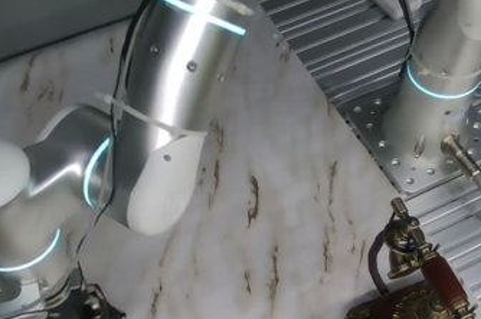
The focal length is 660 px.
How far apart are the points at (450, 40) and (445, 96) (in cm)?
11.7
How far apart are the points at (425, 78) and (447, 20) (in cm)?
11.9
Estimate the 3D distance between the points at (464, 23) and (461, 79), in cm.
12.1
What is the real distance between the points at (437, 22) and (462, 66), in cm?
8.5
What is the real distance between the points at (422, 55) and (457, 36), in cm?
7.9
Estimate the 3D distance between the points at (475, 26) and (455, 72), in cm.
9.7
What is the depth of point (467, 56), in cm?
100.6
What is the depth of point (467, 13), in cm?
92.2
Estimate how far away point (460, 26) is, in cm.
95.4
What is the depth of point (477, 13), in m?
0.920
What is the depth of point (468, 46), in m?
0.987
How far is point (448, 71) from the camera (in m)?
1.035
